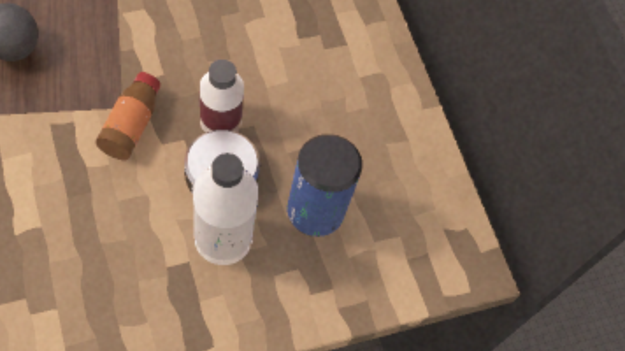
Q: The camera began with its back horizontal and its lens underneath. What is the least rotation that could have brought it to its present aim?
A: 28 degrees
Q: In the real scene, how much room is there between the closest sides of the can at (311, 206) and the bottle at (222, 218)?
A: 46 mm
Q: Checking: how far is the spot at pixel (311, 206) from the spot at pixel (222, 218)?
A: 110 mm
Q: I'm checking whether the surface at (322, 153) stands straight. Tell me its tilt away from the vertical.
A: 90 degrees
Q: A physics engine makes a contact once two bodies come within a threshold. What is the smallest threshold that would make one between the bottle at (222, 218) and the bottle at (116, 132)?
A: 107 mm
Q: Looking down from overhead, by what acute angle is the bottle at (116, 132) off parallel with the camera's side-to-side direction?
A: 70 degrees
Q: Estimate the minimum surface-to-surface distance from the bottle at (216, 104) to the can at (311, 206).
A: 102 mm
